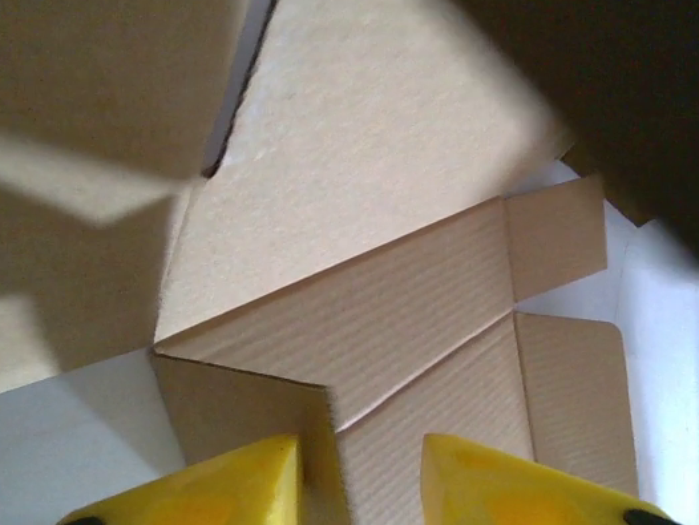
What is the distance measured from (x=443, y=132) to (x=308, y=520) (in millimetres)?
137

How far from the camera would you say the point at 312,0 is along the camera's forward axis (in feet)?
0.481

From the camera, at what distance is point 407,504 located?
17.9cm

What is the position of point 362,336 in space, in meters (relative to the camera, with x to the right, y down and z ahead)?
(0.004, 0.024, 0.166)

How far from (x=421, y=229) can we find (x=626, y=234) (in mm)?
179

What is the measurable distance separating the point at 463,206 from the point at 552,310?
8.1cm

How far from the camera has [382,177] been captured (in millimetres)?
168

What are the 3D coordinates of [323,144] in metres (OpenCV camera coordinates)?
(-0.007, -0.034, 0.150)

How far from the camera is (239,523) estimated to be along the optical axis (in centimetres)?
6.3

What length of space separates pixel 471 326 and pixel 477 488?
0.455 feet

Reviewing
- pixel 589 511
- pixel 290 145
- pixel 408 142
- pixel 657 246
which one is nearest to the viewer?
pixel 589 511

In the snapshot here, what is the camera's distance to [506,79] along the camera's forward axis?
0.213 m

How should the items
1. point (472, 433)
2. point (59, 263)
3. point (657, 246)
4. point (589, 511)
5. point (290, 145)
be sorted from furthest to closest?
point (657, 246)
point (472, 433)
point (290, 145)
point (59, 263)
point (589, 511)

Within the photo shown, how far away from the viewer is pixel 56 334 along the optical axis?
0.343 ft

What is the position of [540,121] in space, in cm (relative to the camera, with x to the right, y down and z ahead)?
(8.6, -6.3, 23.4)

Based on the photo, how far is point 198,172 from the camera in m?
0.125

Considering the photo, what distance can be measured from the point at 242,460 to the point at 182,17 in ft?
0.326

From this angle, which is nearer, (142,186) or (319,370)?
(142,186)

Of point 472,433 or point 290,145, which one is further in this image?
point 472,433

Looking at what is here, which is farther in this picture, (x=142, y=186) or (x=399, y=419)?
(x=399, y=419)

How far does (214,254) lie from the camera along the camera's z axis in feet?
0.420

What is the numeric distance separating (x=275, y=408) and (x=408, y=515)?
0.112 meters

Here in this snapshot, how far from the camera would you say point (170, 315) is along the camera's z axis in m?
0.121
